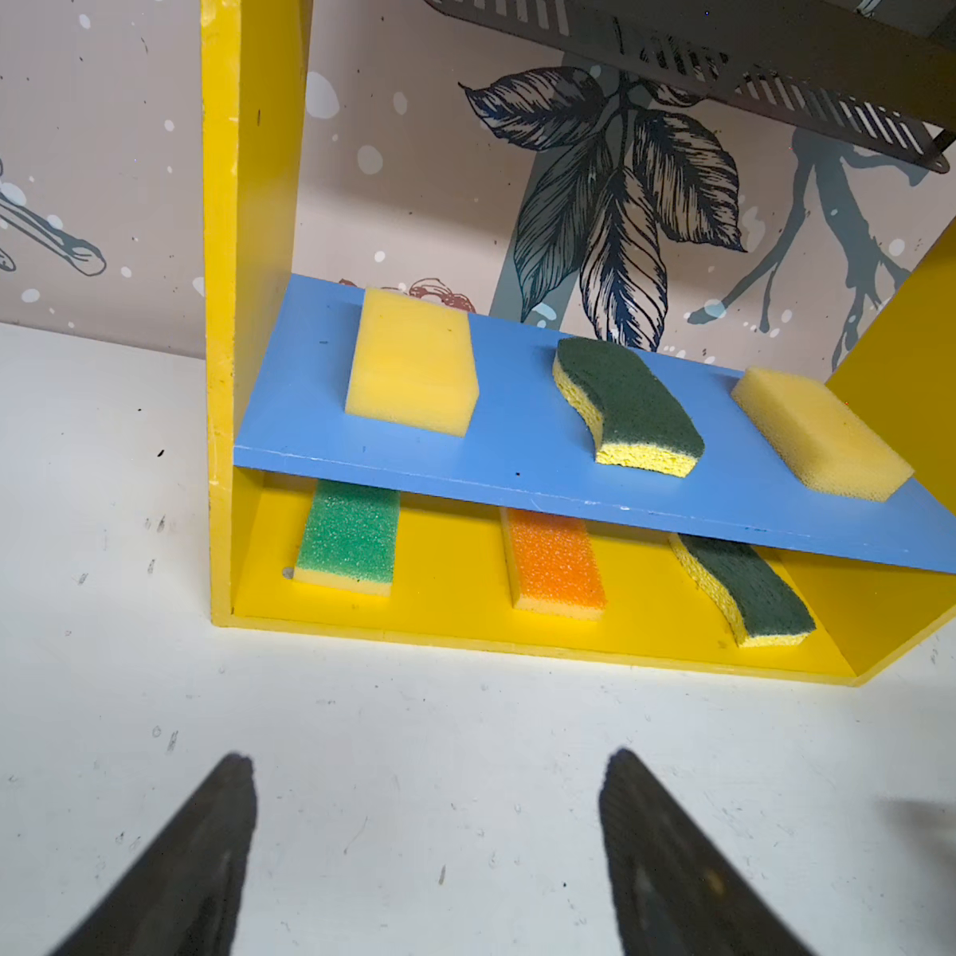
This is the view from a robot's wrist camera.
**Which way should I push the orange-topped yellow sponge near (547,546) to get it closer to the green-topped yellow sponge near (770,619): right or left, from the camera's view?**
right

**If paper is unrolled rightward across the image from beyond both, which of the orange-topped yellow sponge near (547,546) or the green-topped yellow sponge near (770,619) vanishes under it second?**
the green-topped yellow sponge

